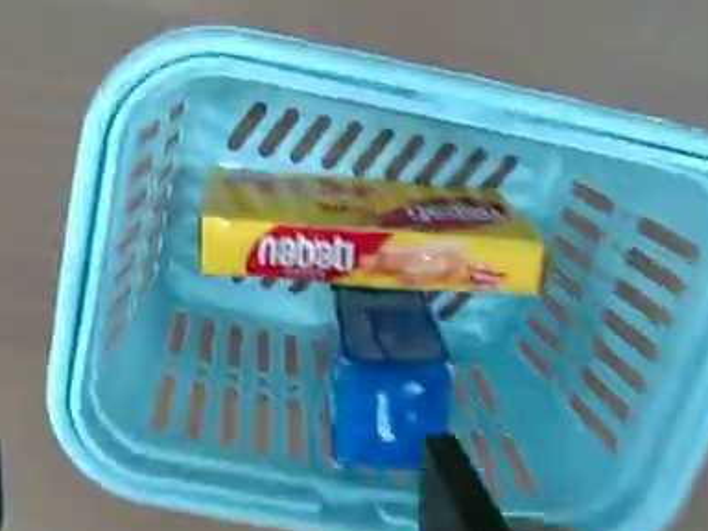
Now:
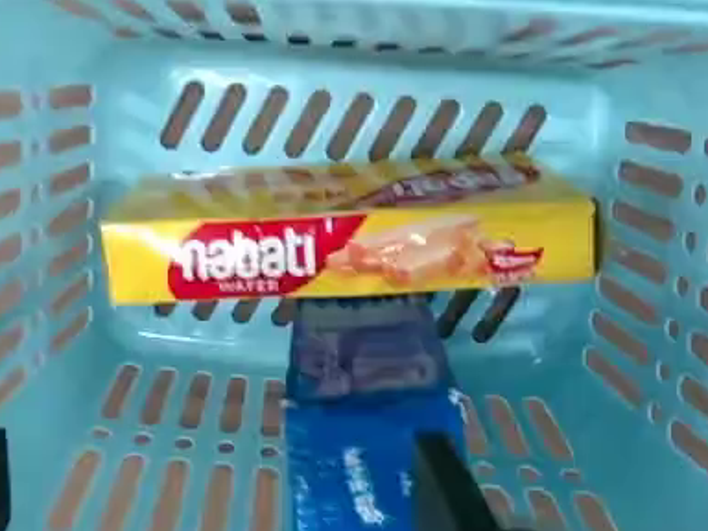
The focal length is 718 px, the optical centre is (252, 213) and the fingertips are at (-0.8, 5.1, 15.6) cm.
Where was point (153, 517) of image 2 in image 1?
[221, 426]
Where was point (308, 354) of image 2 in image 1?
[351, 328]
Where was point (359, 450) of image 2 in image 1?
[385, 396]
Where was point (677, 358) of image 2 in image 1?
[580, 351]
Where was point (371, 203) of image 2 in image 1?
[393, 223]
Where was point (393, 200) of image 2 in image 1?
[408, 221]
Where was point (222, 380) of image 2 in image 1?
[251, 330]
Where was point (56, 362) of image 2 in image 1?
[140, 307]
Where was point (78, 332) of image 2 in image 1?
[150, 284]
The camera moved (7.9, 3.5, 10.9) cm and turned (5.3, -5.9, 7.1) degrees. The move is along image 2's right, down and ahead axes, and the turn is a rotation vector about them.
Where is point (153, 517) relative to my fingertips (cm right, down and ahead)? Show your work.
In image 1: (221, 426)
Lens distortion: small
With the camera's turn undone = (221, 426) rotated by (-5.3, 5.9, -7.1) degrees = (327, 499)
Shift in x = 327 - 153 = 174 px
Pixels from centre = 327 - 252 = 75 px
Depth = (focal length * move right - pixels from centre * move ahead) / shift = (718 * 7.9 - 75 * 10.9) / 174 = (5672.2 - 817.5) / 174 = 4854.7 / 174 = 27.9 cm
Right of the camera = (x - centre x) * depth / focal length = (153 - 252) * 27.9 / 718 = -3.8 cm
Down from the camera = (y - centre y) * depth / focal length = (517 - 213) * 27.9 / 718 = 11.8 cm
From the fingertips = (right, down, depth) - fingertips = (-3.8, 11.8, 27.9) - (-0.8, 5.1, 15.6) = (-3.0, 6.7, 12.3) cm
Is that point where the fingertips would close? no
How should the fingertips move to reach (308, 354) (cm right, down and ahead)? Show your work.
In image 1: (351, 328)
Lens distortion: small
With the camera's turn undone = (351, 328) rotated by (-5.3, 5.9, -7.1) degrees = (449, 382)
Shift in x = 449 - 308 = 141 px
Pixels from centre = 449 - 252 = 197 px
Depth = (focal length * move right - pixels from centre * move ahead) / shift = (718 * 7.9 - 197 * 10.9) / 141 = (5672.2 - 2147.3) / 141 = 3524.9 / 141 = 25.0 cm
Right of the camera = (x - centre x) * depth / focal length = (308 - 252) * 25.0 / 718 = 1.9 cm
Down from the camera = (y - centre y) * depth / focal length = (354 - 213) * 25.0 / 718 = 4.9 cm
From the fingertips = (right, down, depth) - fingertips = (1.9, 4.9, 25.0) - (-0.8, 5.1, 15.6) = (2.7, -0.2, 9.4) cm
Is that point where the fingertips would close? no
